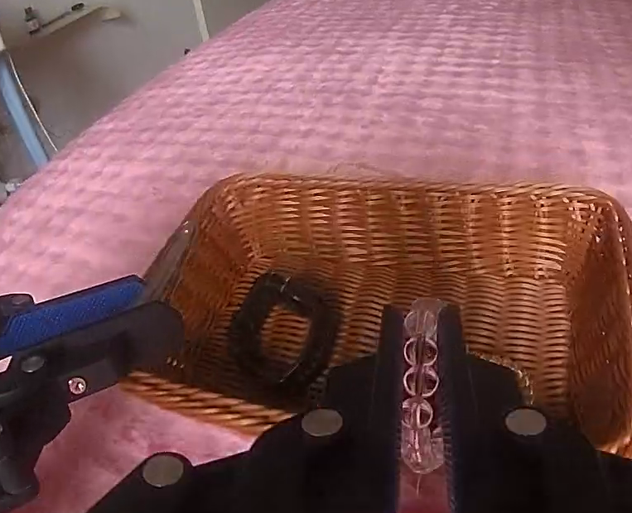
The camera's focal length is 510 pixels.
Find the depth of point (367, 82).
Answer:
0.604 m
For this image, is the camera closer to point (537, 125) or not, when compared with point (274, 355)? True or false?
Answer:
False
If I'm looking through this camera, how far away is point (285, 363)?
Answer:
0.304 m
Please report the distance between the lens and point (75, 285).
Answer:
0.422 m
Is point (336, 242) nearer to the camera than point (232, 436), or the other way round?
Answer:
Point (232, 436)
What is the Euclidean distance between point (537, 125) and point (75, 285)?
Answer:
0.466 m
